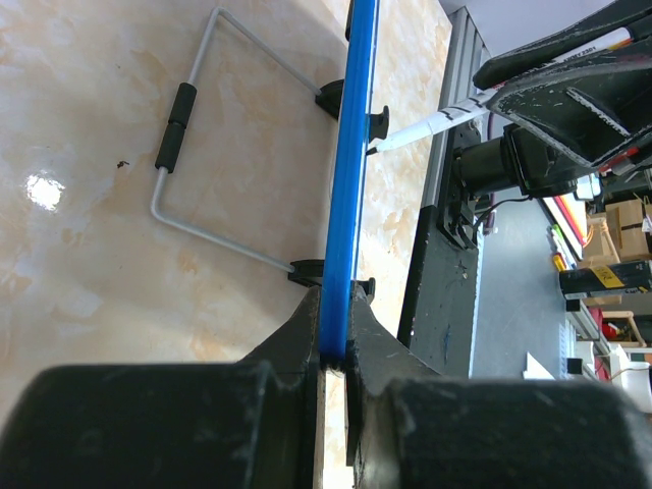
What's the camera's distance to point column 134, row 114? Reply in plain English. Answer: 20.6cm from the camera.
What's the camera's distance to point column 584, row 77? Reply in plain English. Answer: 17.5cm from the camera.
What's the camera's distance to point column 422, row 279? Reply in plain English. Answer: 39.5cm from the camera.
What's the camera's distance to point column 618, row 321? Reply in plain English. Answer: 301.8cm from the camera.
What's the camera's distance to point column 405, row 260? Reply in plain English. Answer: 39.0cm from the camera.
